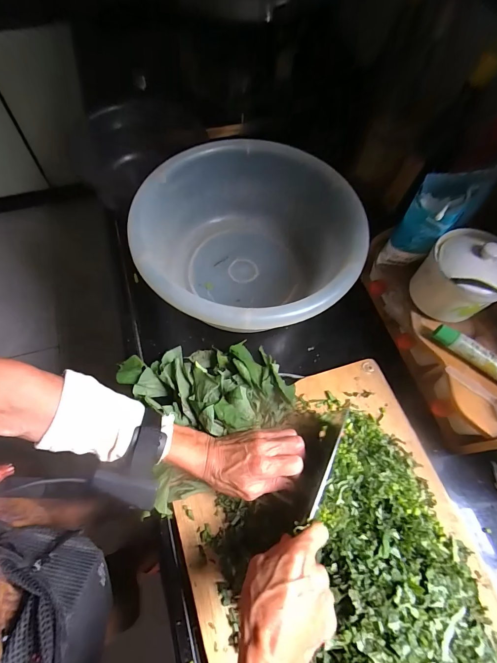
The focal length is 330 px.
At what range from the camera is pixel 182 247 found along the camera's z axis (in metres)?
0.566

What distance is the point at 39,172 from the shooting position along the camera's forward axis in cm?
141.9

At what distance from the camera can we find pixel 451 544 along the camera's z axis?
1.273 ft

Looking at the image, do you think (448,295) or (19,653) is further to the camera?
(448,295)

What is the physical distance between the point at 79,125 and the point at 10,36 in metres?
0.276

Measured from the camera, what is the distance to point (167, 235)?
54.5 centimetres

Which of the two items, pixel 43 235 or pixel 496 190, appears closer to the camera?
pixel 496 190

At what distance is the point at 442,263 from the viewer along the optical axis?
1.369 feet

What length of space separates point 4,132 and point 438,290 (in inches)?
67.68

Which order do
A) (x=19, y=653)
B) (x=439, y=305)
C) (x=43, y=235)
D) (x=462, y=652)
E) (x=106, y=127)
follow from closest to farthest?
(x=19, y=653)
(x=462, y=652)
(x=439, y=305)
(x=106, y=127)
(x=43, y=235)

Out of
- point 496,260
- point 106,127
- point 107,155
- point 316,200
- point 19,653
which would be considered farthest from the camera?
point 107,155

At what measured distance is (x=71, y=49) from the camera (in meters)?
0.852

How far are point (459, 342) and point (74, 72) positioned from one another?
1.178 metres

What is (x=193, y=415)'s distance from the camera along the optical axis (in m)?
0.414

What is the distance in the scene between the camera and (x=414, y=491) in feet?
1.301

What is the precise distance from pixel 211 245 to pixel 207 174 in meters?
0.111

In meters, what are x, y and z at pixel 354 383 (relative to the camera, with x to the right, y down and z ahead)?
(0.150, 0.076, 0.475)

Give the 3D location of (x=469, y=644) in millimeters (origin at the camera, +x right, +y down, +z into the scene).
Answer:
(213, 305, 317)

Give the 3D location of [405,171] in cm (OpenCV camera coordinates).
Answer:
(27.0, -27.5, 60.1)

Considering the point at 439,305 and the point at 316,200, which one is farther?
the point at 316,200

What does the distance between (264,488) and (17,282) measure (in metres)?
1.942

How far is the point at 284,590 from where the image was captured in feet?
0.811

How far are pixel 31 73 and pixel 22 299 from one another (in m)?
1.140
